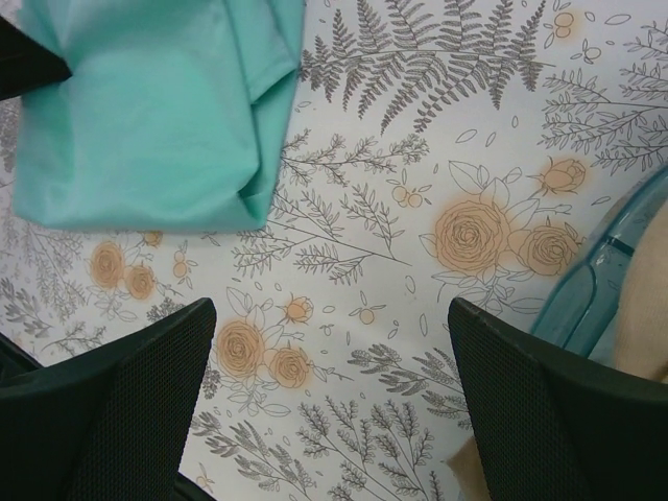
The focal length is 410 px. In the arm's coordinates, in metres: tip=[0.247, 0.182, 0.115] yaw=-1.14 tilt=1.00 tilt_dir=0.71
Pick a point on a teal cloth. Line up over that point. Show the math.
Teal cloth: pixel (161, 136)
Going straight down, the gripper lands at: (401, 298)
Gap right in the image ~ -0.165 m
Gap up in the image ~ 0.114 m
Image right, in the arm's axes = (cos(yaw), sin(yaw)) = (cos(-1.14), sin(-1.14)) = (0.418, -0.909)
Image up, in the arm's axes = (-sin(yaw), cos(yaw)) = (0.909, 0.418)
Move = gap right * image right + gap up * image up = -0.165 * (0.418, -0.909) + 0.114 * (0.909, 0.418) = (0.035, 0.198) m
Target = tip + move = (0.247, 0.182) + (0.035, 0.198) = (0.282, 0.380) m
Length of the move = sqrt(0.035**2 + 0.198**2) = 0.201 m
Lined up already (within 0.02 m)? 0.201 >= 0.02, so no
